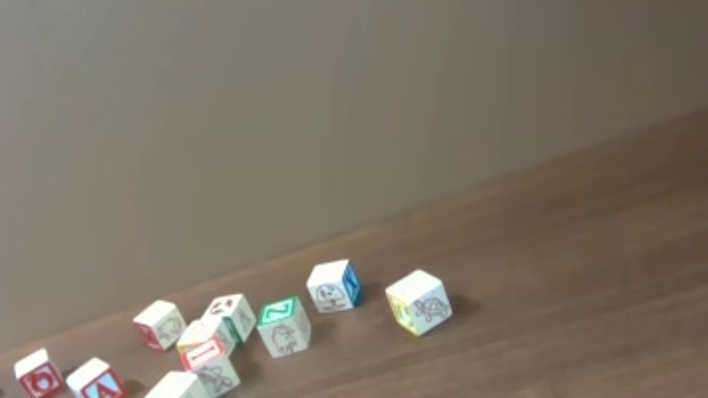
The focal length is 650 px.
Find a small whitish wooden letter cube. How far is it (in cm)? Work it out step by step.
Position in the image: (416, 295)
Endpoints: (405, 277), (434, 326)
Span in the image = sqrt((434 - 405)**2 + (326 - 277)**2) = 57 px
Real span ~ 4.0 cm
Distance from the camera = focal length * real span / span in the image = 650 * 4.0 / 57 = 45.6 cm
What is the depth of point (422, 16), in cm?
56.2
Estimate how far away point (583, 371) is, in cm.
36.3
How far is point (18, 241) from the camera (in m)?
0.648
